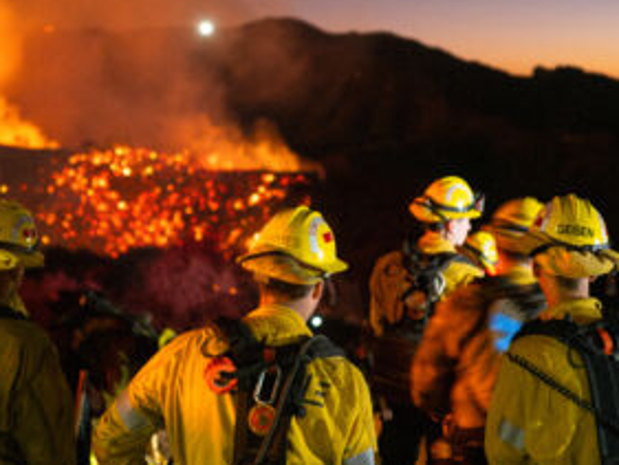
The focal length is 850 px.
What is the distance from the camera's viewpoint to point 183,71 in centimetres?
4841

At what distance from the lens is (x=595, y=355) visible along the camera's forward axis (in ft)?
9.65

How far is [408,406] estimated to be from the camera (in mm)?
5283

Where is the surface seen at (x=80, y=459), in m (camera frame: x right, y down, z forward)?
(-1.11, 1.09, 4.07)

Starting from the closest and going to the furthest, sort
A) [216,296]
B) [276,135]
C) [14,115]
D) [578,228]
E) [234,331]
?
[234,331], [578,228], [216,296], [14,115], [276,135]

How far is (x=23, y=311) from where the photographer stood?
3342 millimetres

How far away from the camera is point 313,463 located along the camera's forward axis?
2517 mm

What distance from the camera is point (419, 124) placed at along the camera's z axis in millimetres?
44477

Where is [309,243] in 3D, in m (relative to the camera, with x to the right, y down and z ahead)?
(0.00, 0.03, 2.76)

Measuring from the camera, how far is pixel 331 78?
164 feet

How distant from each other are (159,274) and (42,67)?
19.6 metres

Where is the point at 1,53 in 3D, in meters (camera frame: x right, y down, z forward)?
(-11.16, -6.46, 29.88)

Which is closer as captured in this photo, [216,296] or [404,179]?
[216,296]

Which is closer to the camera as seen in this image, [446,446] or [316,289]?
[316,289]

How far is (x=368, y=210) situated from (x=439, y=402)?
27447mm

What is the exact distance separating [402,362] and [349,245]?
2398 cm

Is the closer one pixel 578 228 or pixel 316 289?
pixel 316 289

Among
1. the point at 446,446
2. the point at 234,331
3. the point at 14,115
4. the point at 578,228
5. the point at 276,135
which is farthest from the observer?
the point at 276,135

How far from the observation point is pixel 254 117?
4547 cm

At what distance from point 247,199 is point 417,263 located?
2205 centimetres

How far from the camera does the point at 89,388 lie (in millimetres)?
4549

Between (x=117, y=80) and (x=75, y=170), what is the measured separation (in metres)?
15.8

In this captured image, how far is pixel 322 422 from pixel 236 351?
33 centimetres
